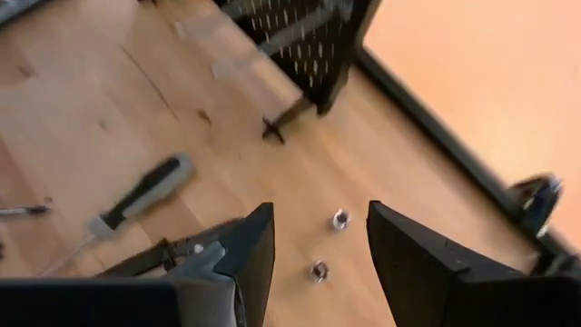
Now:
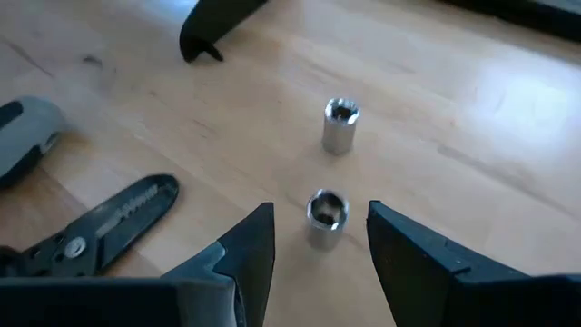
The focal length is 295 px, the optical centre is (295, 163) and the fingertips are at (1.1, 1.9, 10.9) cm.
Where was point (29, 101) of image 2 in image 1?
[181, 157]
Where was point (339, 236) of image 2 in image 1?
[322, 282]
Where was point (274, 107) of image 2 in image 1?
[306, 188]
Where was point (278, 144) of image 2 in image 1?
[303, 214]
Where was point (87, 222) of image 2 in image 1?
[203, 236]
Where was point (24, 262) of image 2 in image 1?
[172, 249]
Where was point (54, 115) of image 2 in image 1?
[191, 167]
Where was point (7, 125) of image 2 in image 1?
[171, 173]
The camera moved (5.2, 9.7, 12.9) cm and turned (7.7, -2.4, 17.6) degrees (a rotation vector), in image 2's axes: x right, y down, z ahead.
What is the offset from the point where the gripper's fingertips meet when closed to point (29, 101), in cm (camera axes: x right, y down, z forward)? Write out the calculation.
Same point in image 1: (181, 157)
Lens distortion: small
With the camera's turn undone = (181, 157) rotated by (-7.7, 2.4, -17.6) degrees = (203, 229)
Shift in x = 203 − 29 = 174 px
Pixels from centre = 203 − 295 = -92 px
Depth = (focal length × move right − pixels from centre × move ahead) / shift = (295 × 5.2 − (-92) × 12.9) / 174 = (1534 − (-1186.8)) / 174 = 2720.8 / 174 = 15.6 cm
Right of the camera ≈ -14.3 cm
Down from the camera ≈ -3.4 cm
Offset = (right, down, depth) − fingertips = (-14.3, -3.4, 15.6) − (1.1, 1.9, 10.9) = (-15.4, -5.3, 4.7) cm
Between the fingers? no
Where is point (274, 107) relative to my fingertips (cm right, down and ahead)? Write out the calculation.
Same point in image 1: (306, 188)
Lens distortion: small
With the camera's turn undone = (306, 188) rotated by (-7.7, 2.4, -17.6) degrees = (332, 222)
Shift in y = 222 − 107 = 115 px
Pixels from centre = 222 − 163 = 59 px
Depth = (focal length × move down − pixels from centre × move ahead) / shift = (295 × 9.7 − 59 × 12.9) / 115 = (2861.5 − 761.1) / 115 = 2100.4 / 115 = 18.3 cm
Right of the camera = (x − centre x) × depth / focal length = (274 − 295) × 18.3 / 295 = -1.3 cm
Down from the camera = (y − centre y) × depth / focal length = (107 − 163) × 18.3 / 295 = -3.5 cm
Offset = (right, down, depth) − fingertips = (-1.3, -3.5, 18.3) − (1.1, 1.9, 10.9) = (-2.4, -5.4, 7.4) cm
Between the fingers? no
